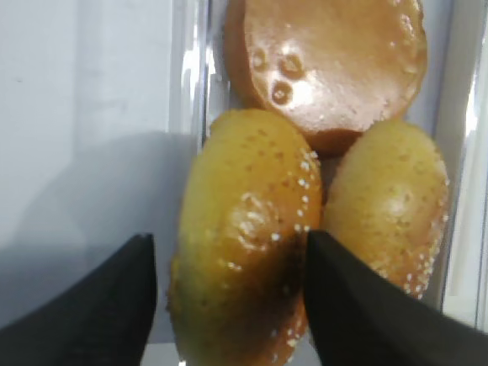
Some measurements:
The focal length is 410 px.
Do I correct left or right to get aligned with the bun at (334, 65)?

I'd say right.

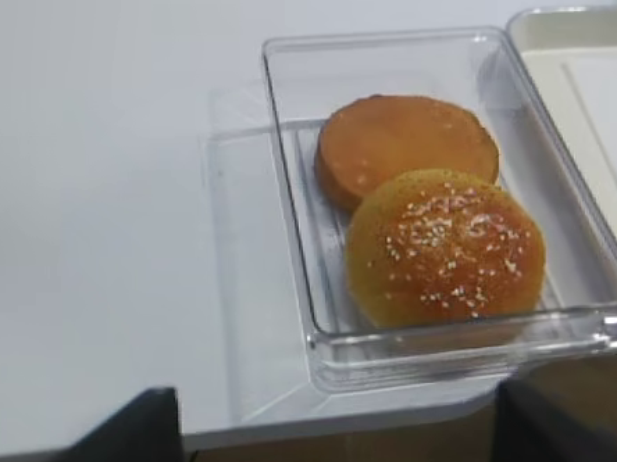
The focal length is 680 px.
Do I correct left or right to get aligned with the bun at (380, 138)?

I'd say right.

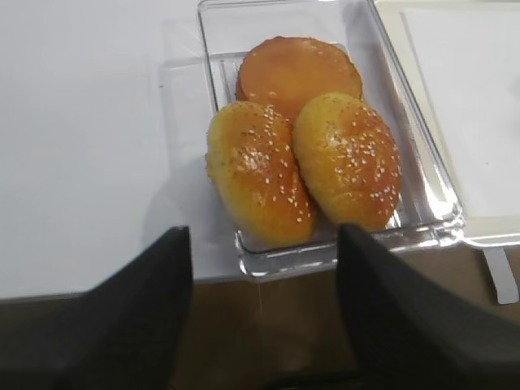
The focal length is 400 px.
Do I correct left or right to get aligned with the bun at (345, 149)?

I'd say right.

